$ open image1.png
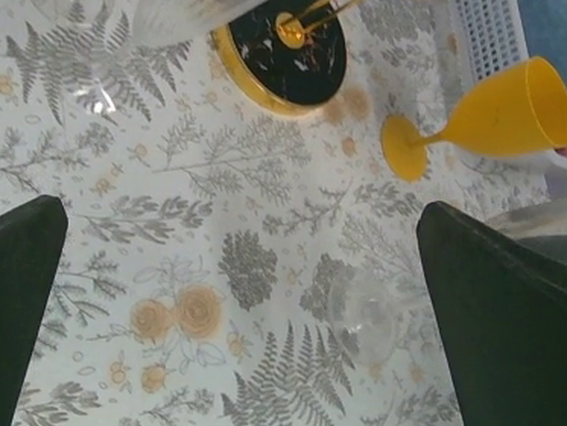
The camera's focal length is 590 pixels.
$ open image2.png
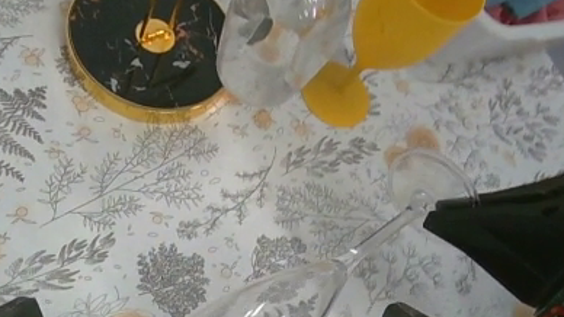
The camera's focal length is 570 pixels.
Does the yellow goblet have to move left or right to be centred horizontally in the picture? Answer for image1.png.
left
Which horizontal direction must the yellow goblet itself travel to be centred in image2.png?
left
